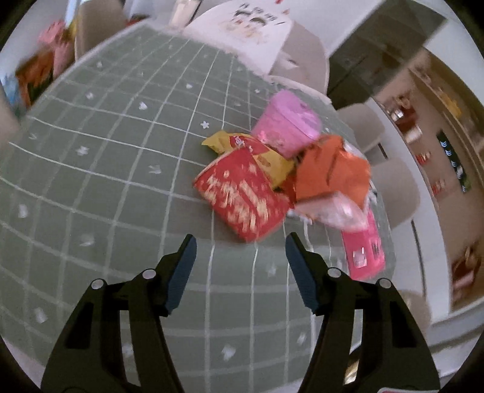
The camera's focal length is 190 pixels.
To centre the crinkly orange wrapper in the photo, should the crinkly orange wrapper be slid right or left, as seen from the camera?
Left
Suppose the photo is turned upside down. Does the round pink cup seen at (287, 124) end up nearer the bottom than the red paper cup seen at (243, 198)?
Yes
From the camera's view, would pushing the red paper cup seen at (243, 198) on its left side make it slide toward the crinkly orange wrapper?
Yes
